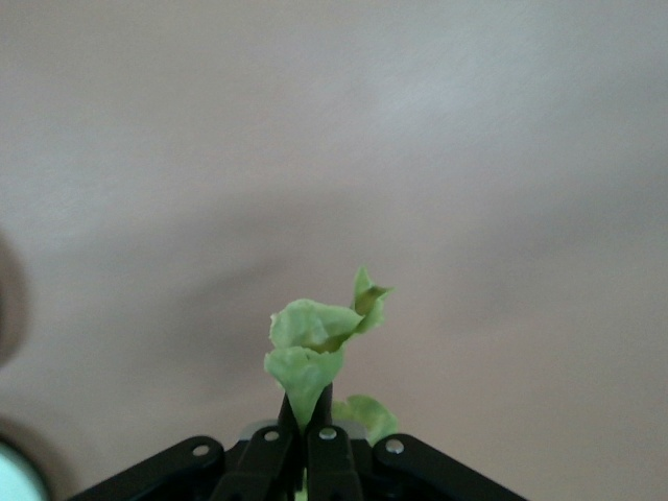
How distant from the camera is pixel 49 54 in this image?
32.5 centimetres

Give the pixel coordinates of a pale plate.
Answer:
(15, 475)

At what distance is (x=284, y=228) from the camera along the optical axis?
36.1 cm

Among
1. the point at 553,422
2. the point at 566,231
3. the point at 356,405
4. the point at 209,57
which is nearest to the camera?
the point at 356,405

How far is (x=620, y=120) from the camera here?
0.336m

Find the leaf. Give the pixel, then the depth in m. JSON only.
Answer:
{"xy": [318, 350], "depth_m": 0.149}

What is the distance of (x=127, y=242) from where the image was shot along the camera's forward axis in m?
0.365

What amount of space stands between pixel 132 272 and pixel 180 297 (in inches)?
1.93

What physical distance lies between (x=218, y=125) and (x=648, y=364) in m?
0.464

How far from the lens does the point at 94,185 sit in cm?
35.1

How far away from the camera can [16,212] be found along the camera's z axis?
0.357 m

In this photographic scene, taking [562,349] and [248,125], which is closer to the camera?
[248,125]

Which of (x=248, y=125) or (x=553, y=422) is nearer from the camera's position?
(x=248, y=125)

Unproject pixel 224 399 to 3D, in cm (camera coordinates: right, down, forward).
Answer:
(-11.3, 14.8, 40.6)

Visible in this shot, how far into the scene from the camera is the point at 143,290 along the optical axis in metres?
0.376

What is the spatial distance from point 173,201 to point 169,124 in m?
0.065

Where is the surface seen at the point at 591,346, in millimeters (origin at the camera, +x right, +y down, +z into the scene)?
(248, 91, 390)

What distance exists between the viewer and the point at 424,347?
15.37 inches

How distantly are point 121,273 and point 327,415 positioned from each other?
31.2 cm
